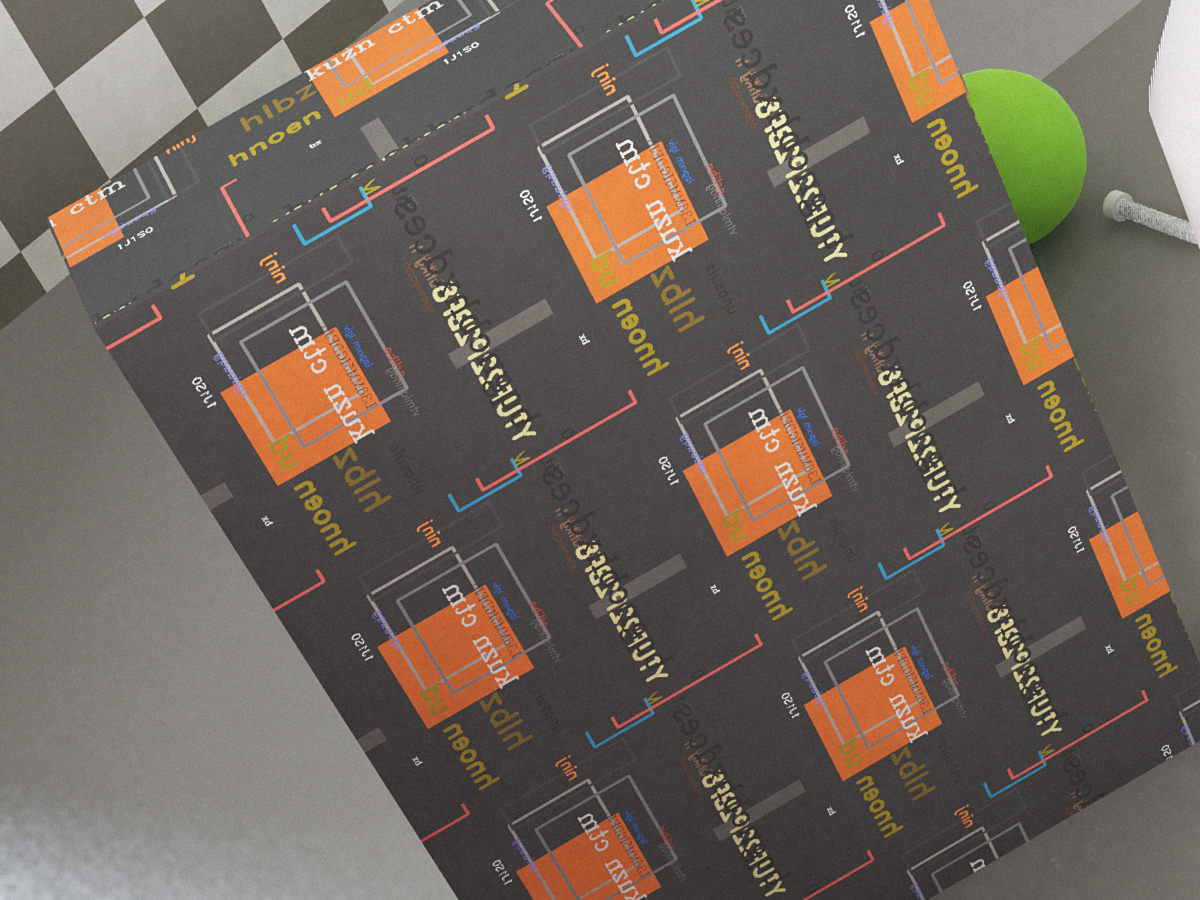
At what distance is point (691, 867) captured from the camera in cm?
88.6

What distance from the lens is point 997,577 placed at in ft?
2.856

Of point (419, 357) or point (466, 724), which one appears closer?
point (419, 357)

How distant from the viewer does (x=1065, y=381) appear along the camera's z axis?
33.29 inches

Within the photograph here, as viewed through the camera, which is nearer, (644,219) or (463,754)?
(644,219)

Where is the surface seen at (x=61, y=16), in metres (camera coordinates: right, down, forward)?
(-0.212, -0.171, 1.355)

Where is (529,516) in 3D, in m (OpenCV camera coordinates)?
(-0.017, 0.016, 0.813)

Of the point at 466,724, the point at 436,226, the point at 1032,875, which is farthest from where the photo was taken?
the point at 1032,875

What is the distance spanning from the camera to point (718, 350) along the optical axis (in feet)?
2.646

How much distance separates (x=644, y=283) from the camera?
79.0cm

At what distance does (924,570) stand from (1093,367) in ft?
0.698

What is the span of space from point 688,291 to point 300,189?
0.318 feet

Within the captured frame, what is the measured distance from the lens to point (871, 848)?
0.904 meters

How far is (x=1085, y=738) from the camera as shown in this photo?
0.909m

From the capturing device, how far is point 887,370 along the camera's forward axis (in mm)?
826

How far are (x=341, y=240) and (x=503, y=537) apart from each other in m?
0.093

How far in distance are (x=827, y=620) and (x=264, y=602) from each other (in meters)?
0.323

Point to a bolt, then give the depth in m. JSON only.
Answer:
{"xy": [1146, 216], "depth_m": 1.087}
